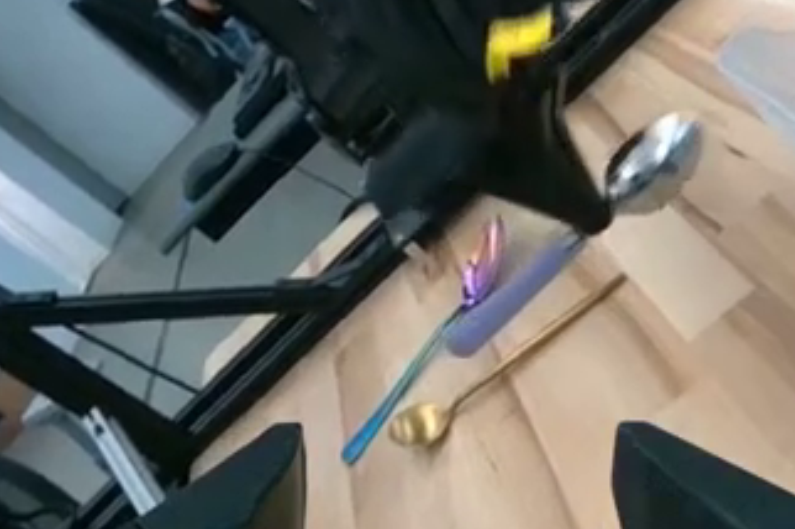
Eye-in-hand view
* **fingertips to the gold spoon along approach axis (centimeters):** 36.0
